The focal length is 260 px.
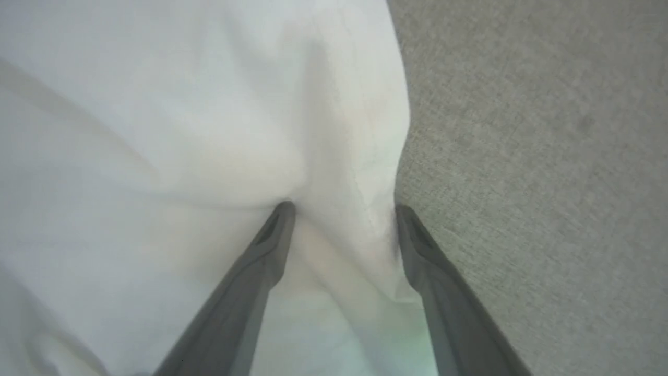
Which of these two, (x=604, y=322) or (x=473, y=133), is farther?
(x=604, y=322)

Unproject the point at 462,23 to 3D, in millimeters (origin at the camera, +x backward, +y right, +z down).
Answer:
(-93, 47, -60)

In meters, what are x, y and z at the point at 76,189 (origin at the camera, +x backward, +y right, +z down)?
(-0.091, -0.096, 0.001)

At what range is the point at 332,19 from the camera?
0.273ft

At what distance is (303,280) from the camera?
0.332 ft

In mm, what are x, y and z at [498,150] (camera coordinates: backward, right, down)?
(-102, 65, -15)

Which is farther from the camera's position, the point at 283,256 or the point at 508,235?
the point at 508,235

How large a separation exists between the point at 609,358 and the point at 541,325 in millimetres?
63

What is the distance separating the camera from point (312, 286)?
0.102 m

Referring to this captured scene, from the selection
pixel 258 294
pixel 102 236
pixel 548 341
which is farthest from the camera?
pixel 548 341

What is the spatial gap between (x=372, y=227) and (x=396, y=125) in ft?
0.127

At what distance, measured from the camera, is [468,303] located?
64 mm

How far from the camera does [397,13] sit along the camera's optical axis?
89 mm

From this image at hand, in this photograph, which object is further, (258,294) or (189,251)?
(189,251)

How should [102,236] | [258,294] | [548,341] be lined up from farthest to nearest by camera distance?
[548,341] > [102,236] > [258,294]

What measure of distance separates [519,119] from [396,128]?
5.2 centimetres

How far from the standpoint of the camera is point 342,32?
0.277 feet

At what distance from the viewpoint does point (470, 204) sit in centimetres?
10.3

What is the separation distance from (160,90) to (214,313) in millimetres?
75

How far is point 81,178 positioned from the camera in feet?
0.297

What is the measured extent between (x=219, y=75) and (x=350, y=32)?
0.153ft

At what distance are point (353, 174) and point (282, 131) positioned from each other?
0.098ft

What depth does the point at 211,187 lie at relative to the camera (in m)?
0.094
